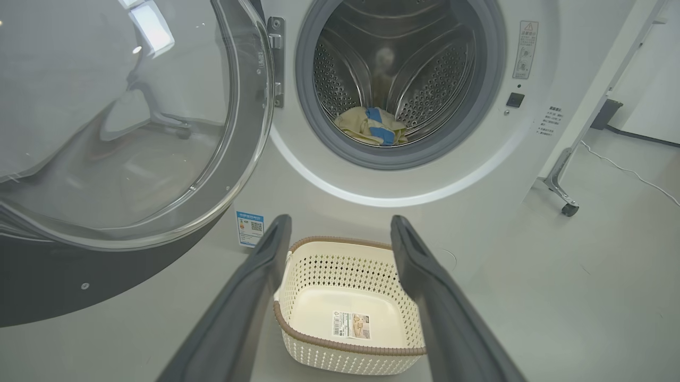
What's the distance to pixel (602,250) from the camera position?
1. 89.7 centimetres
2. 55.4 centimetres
1. 89.7 centimetres
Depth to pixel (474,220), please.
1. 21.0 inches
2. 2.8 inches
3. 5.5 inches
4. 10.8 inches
1. 21.0 inches
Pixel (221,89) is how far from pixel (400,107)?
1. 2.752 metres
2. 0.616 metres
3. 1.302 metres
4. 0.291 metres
2. 0.616 metres
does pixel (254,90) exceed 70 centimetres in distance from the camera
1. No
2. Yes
1. No
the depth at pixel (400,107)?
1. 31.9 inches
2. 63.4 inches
1. 31.9 inches
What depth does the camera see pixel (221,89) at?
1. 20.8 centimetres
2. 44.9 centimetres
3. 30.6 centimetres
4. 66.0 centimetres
3. 30.6 centimetres
